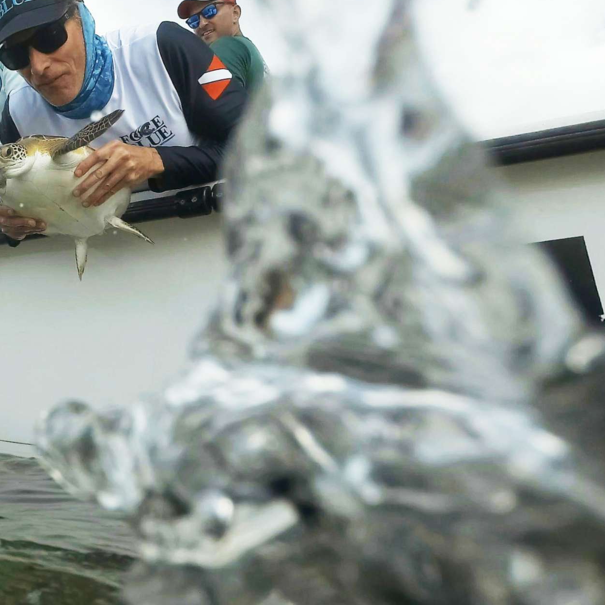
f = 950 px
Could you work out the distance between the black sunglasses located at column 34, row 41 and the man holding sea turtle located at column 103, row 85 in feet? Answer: 0.7 ft
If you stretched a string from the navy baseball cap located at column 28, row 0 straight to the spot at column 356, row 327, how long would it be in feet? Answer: 4.3 ft
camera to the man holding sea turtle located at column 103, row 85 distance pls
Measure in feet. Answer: 7.2 ft
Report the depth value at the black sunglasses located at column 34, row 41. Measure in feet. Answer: 6.8 ft
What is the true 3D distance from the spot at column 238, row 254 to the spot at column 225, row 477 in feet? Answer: 0.9 ft
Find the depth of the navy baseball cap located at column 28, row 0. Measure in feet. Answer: 6.7 ft
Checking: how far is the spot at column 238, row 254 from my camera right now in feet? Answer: 3.6 ft
